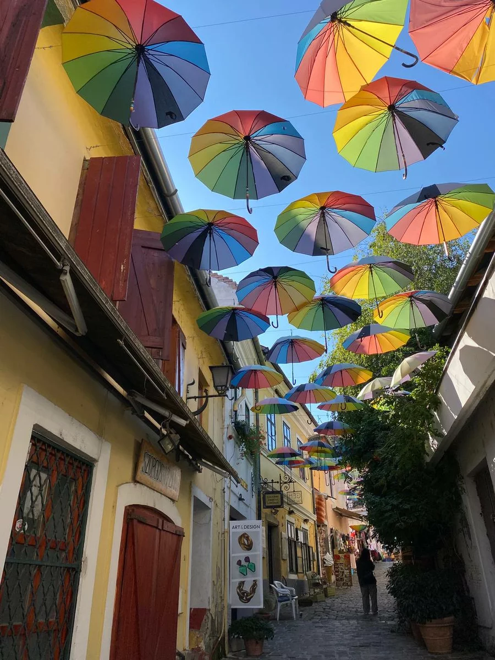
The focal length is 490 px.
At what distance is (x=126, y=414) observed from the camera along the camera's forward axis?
5.48m

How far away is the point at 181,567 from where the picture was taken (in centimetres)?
724

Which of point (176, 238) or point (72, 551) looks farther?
point (176, 238)

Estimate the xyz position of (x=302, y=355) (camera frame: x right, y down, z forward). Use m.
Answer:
(1.06, 0.48, 9.44)

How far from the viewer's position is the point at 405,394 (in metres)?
10.6

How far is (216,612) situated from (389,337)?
19.2 ft

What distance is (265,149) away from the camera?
17.6ft

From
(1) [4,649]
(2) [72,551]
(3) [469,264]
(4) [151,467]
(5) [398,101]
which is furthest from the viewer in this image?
(3) [469,264]

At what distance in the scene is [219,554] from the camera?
9.42m

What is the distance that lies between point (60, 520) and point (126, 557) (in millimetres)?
1338

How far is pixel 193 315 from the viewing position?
9141mm

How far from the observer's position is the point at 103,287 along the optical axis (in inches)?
174

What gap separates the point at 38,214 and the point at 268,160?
3326 mm

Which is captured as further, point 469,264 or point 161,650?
point 469,264

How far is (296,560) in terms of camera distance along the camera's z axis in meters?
18.8

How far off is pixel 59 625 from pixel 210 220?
14.6 feet

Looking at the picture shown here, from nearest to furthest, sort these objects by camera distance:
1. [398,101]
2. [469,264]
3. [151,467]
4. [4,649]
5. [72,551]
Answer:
[4,649] < [72,551] < [398,101] < [151,467] < [469,264]

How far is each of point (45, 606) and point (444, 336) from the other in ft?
32.0

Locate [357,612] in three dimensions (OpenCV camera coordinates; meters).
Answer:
(3.20, 8.24, 14.23)

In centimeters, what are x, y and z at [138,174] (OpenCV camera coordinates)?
(-113, -163, 510)

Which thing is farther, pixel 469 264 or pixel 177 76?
pixel 469 264

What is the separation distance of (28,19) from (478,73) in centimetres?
346

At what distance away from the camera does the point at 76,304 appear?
3.39 meters
